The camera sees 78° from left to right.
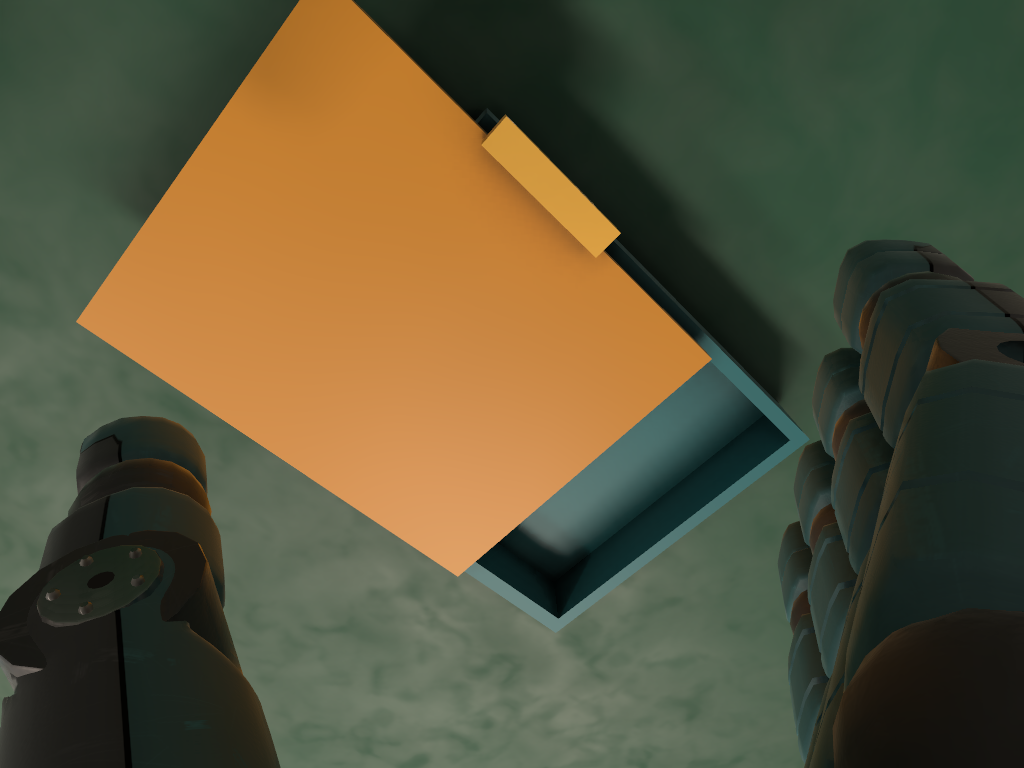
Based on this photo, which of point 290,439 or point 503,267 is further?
point 290,439

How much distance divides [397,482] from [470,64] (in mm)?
190

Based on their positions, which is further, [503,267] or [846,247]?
[846,247]

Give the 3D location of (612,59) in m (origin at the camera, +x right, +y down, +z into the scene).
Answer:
(0.043, -0.139, 0.271)

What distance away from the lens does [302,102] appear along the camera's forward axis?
8.98 inches

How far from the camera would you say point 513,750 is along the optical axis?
478 mm

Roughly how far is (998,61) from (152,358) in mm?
389

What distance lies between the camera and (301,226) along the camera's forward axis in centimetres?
24.8

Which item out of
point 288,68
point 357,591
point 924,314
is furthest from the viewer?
point 357,591

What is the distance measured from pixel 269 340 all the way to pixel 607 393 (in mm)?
149

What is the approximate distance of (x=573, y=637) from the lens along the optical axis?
1.400 feet

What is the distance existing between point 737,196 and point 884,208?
7.3cm

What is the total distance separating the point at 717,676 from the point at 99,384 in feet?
1.423

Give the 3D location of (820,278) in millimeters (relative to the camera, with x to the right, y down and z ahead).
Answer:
(156, -53, 319)

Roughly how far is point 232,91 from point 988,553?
0.305m

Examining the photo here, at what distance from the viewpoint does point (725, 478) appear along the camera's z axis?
0.335 metres

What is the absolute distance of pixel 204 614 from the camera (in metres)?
0.108

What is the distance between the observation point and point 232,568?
15.32 inches

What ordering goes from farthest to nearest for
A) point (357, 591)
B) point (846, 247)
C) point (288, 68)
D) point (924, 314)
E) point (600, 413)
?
1. point (357, 591)
2. point (846, 247)
3. point (600, 413)
4. point (288, 68)
5. point (924, 314)

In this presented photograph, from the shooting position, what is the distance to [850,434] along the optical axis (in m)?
0.131

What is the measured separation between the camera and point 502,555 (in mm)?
371

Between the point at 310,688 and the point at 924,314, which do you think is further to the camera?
the point at 310,688

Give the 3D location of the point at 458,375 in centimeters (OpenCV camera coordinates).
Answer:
(-2.4, -0.4, 27.9)
